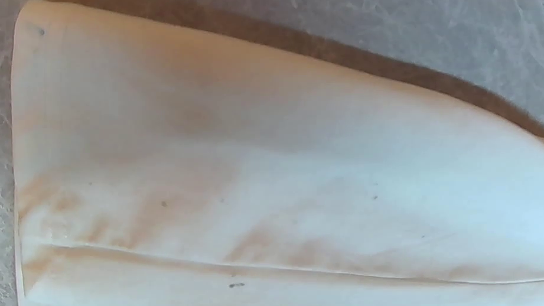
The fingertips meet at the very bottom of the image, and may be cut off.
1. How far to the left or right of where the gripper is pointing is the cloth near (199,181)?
0.035 metres to the left.
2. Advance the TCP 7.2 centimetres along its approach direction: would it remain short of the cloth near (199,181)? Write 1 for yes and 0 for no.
0
